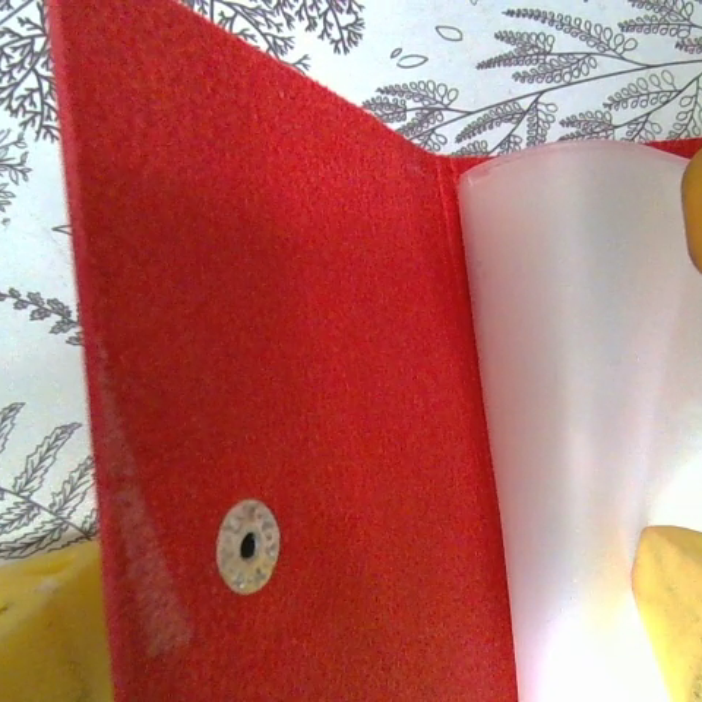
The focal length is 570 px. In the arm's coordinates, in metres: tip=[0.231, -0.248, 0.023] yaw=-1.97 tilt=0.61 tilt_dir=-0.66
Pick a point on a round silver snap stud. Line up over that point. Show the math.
Round silver snap stud: at (250, 546)
Spot straight below the gripper: (387, 560)
Offset right in the picture: about -0.020 m
Offset up in the picture: about 0.010 m
Picture right, in the arm's axes = (cos(yaw), sin(yaw)) = (cos(-1.97), sin(-1.97)) = (-0.389, -0.921)
Picture up, in the arm's axes = (-sin(yaw), cos(yaw)) = (0.921, -0.389)
Move = offset right * picture right + offset up * picture up = -0.020 * (-0.389, -0.921) + 0.010 * (0.921, -0.389) = (0.017, 0.015) m
Target = tip + move = (0.231, -0.248) + (0.017, 0.015) = (0.248, -0.233) m
Length of the move = sqrt(0.017^2 + 0.015^2) = 0.023 m
Lined up before moving (within 0.02 m)? 0.023 >= 0.02, so no
